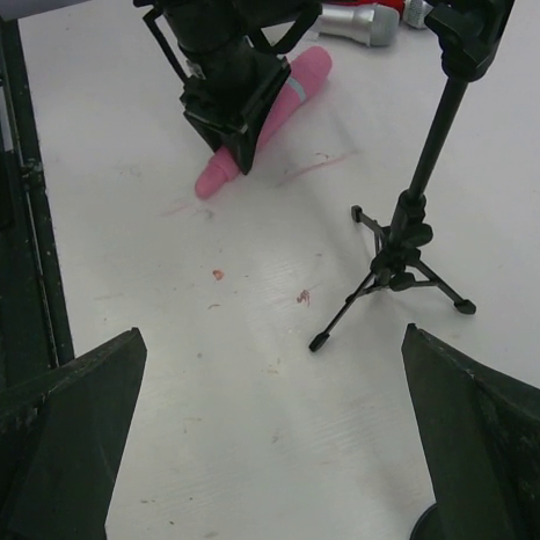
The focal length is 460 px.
### Tell me whether the stand at (469, 29) is left or right of the end effector.
right

### Distance from the jaw tips to the stand at (469, 29) along the approach axis in metres? Number only.
0.105

